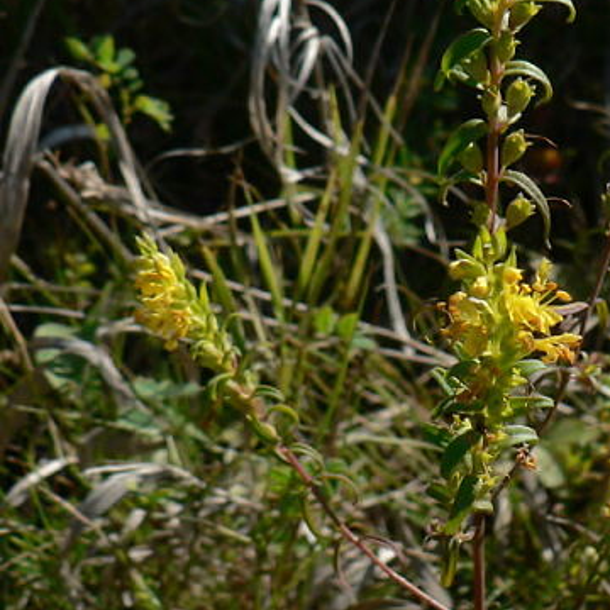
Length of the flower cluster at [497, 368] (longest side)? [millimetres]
Roughly 47 mm.

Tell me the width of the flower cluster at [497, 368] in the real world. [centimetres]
Roughly 1.9 cm.

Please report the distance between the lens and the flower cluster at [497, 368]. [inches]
Roughly 12.9 in.

